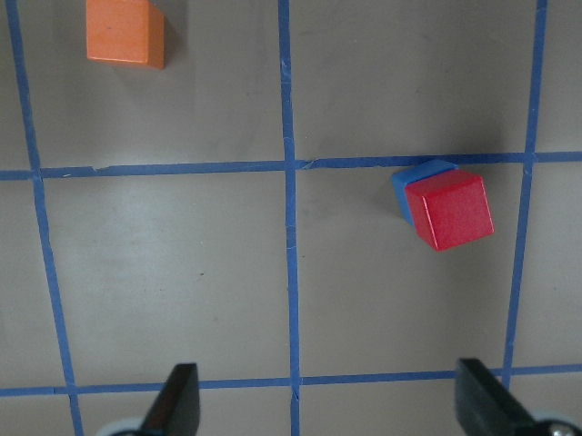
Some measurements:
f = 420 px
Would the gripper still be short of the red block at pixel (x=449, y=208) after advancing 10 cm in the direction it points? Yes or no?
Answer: Yes.
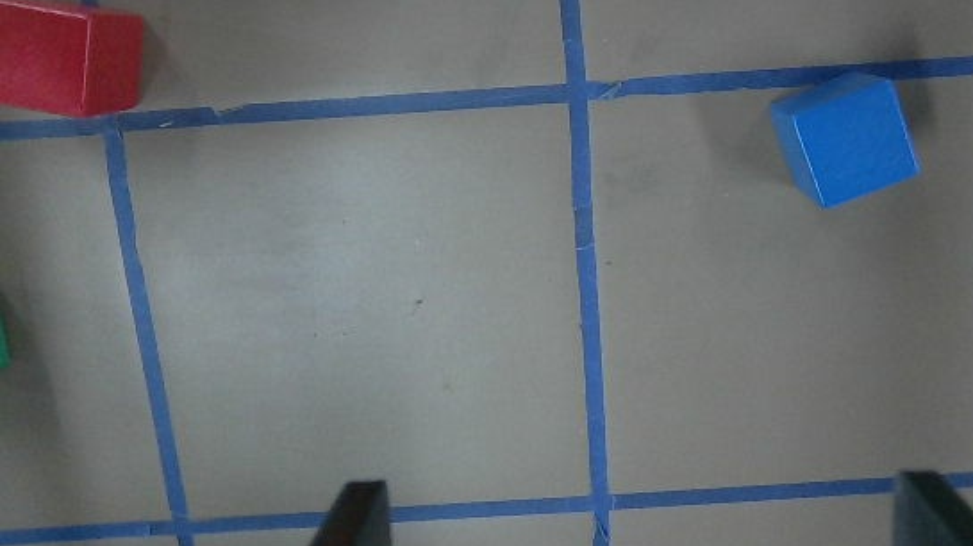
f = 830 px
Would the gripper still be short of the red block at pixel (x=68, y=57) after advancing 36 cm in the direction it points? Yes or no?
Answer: No.
